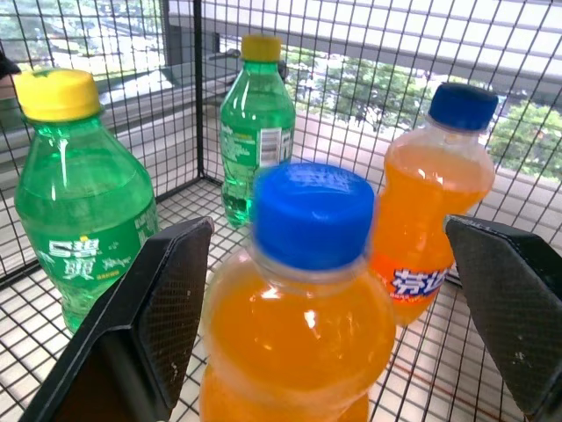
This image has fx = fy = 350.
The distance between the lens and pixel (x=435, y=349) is 9.5 inches.
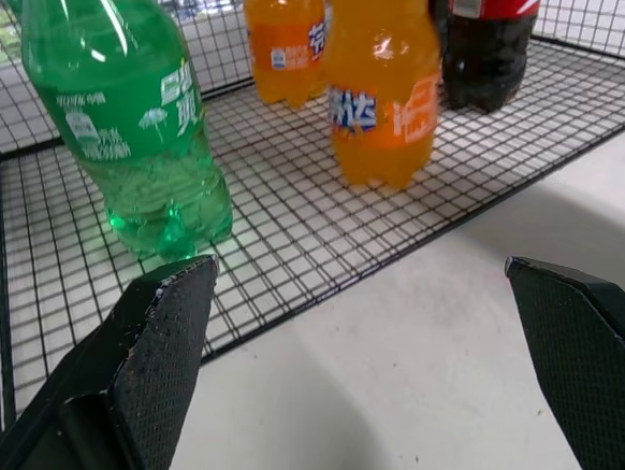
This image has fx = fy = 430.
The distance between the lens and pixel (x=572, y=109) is 12.1 inches.
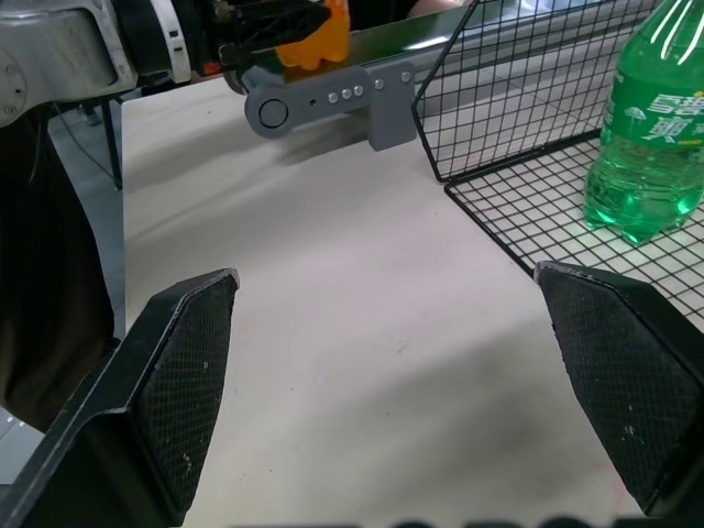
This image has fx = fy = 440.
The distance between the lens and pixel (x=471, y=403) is 7.7 inches.
